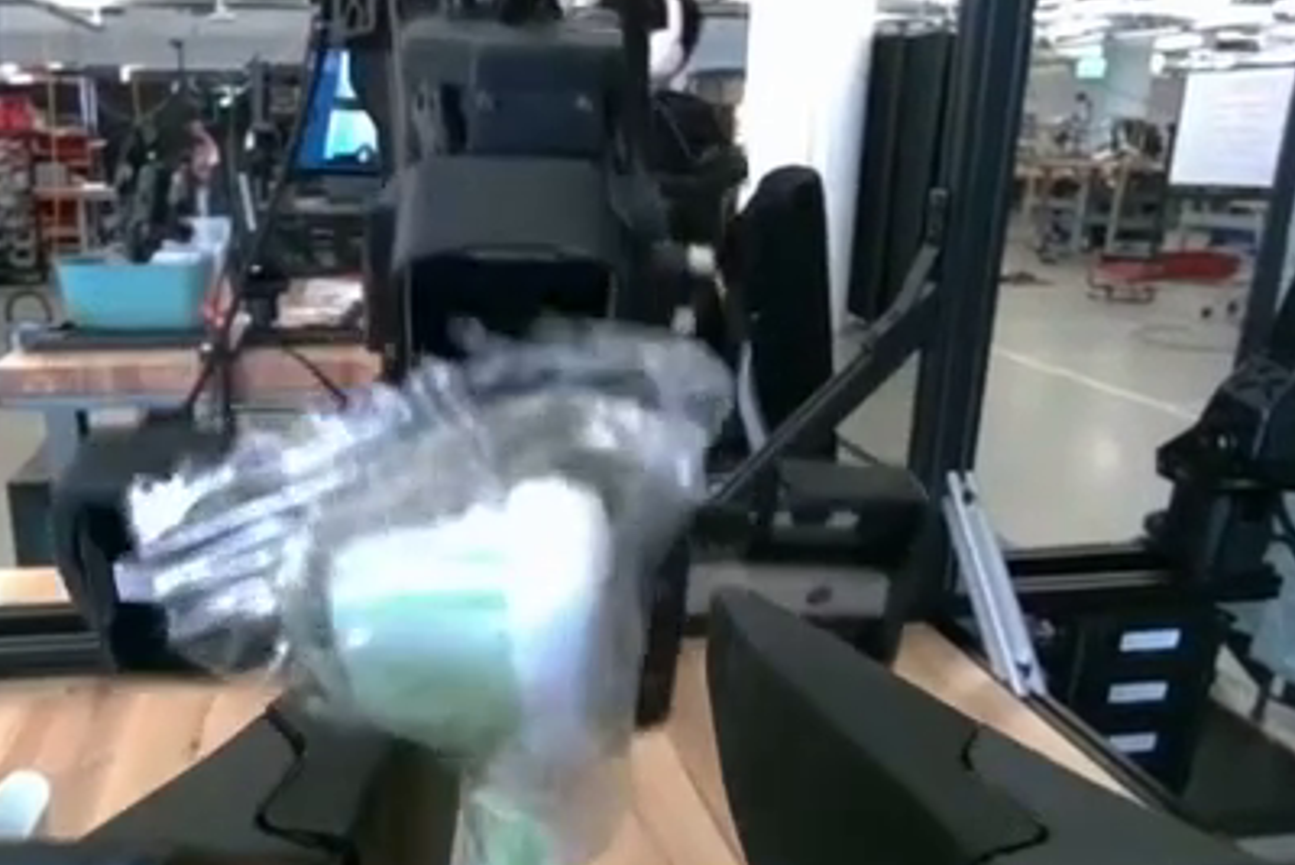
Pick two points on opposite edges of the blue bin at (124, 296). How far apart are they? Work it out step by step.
True size ~ 25.4 cm
Edges: (59, 289), (205, 289)
Apparent size = 205 - 59 = 146 px
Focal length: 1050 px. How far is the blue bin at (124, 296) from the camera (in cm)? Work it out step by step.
Distance from the camera = focal length * true size / apparent size = 1050 * 25.4 / 146 = 182.7 cm
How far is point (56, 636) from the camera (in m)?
0.697
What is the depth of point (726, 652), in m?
0.098
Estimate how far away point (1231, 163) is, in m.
4.613
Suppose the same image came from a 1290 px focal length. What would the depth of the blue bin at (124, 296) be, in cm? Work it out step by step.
Distance from the camera = focal length * true size / apparent size = 1290 * 25.4 / 146 = 224.4 cm
